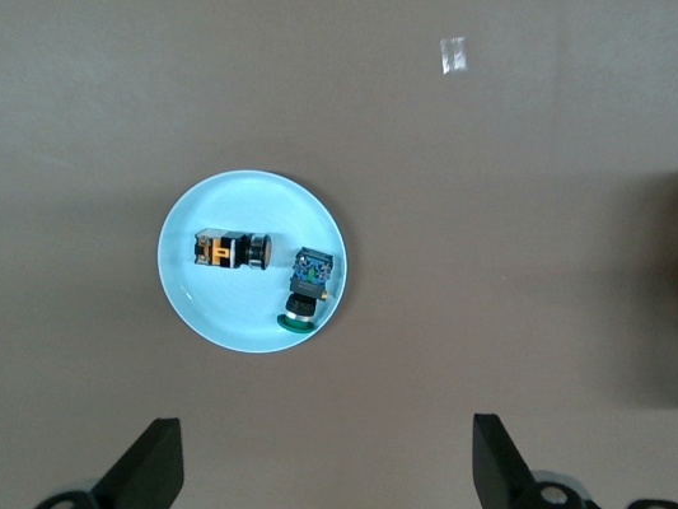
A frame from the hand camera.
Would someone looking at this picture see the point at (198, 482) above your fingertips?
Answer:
no
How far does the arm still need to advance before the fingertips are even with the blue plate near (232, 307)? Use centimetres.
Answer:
33.9 centimetres
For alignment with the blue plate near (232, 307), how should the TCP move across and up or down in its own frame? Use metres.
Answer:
0.123 metres to the left, 0.037 metres down
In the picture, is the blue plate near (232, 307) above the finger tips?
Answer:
yes
